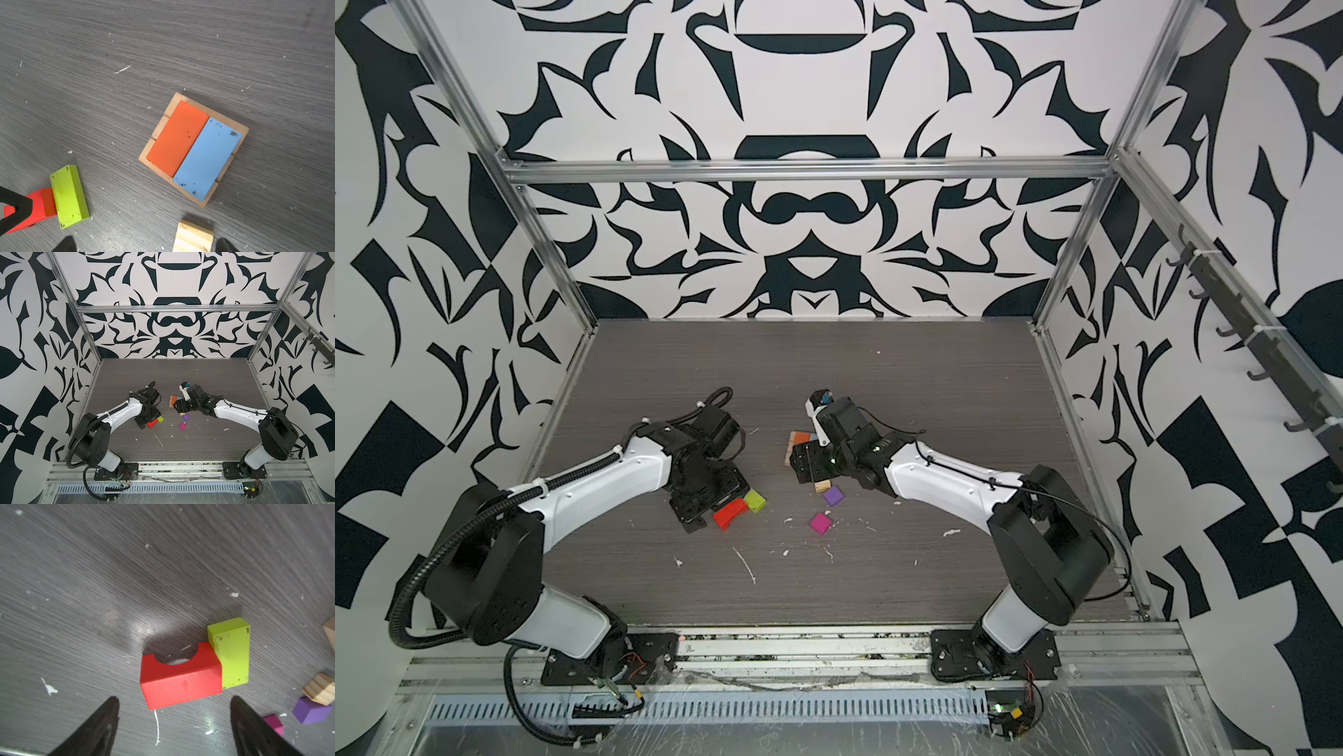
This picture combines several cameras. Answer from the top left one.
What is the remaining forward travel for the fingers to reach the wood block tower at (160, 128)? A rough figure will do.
Around 4 inches
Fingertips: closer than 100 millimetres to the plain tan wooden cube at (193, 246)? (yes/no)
Yes
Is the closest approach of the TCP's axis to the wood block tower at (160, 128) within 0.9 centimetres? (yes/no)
No
